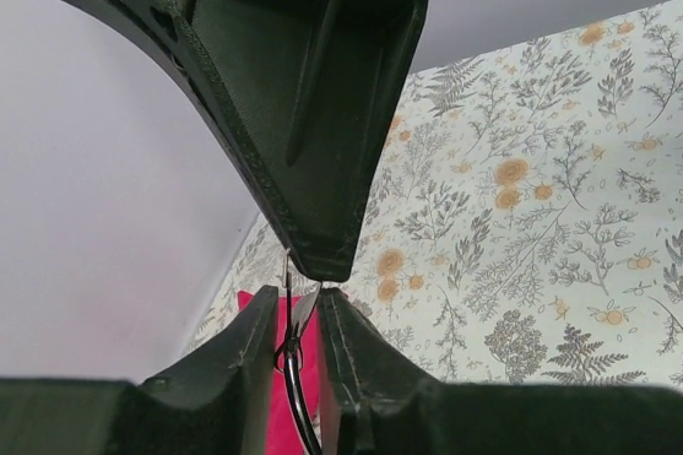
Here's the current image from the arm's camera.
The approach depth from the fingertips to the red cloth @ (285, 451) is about 7.3 centimeters.
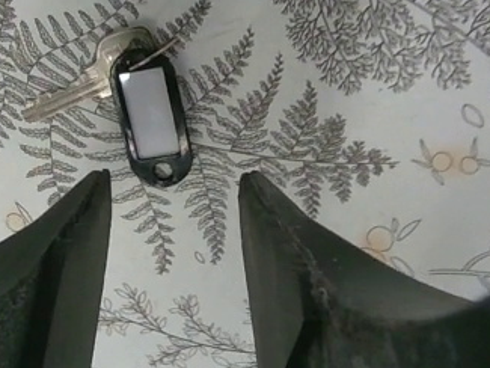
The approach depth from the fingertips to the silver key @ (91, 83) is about 5.1 centimeters.
